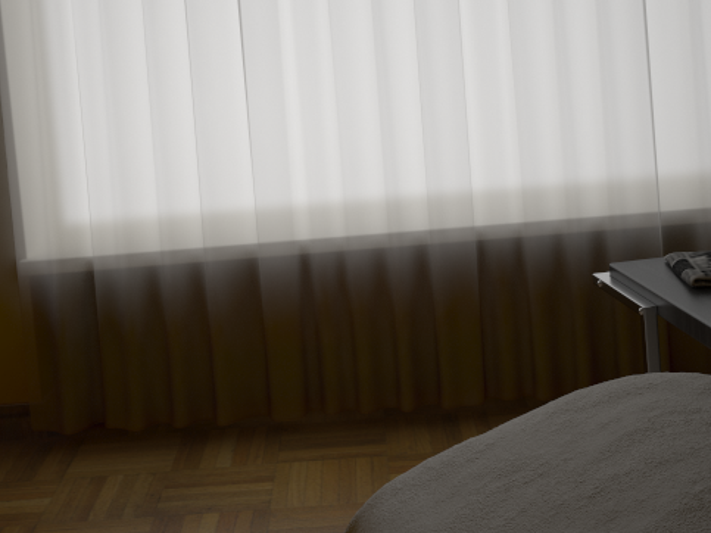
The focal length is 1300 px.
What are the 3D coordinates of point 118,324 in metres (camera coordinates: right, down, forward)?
(-0.60, 0.15, 3.33)

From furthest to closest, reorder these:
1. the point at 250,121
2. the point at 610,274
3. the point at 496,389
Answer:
the point at 496,389 → the point at 250,121 → the point at 610,274

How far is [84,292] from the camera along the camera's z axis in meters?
3.36

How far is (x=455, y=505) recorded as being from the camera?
188cm

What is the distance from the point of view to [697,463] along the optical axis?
5.58 feet

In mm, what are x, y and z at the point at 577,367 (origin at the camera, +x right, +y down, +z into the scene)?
(553, 244, 3360)

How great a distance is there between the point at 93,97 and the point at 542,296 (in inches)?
48.2

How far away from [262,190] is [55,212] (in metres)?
0.53

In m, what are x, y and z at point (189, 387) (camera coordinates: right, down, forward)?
(-0.42, 0.30, 3.37)

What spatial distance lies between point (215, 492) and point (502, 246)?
0.92 m

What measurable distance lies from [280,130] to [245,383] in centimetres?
66

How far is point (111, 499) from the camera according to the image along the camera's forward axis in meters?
3.07

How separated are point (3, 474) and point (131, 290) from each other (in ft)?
1.76

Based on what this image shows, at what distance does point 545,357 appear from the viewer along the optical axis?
3347 millimetres

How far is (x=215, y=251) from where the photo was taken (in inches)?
129

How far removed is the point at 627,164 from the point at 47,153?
4.73 feet

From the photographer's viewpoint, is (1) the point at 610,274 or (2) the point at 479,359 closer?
(1) the point at 610,274

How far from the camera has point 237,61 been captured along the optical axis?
322cm

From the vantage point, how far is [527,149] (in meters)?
3.23

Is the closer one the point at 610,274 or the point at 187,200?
the point at 610,274

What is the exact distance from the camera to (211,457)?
3277mm

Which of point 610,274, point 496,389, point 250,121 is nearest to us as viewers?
point 610,274
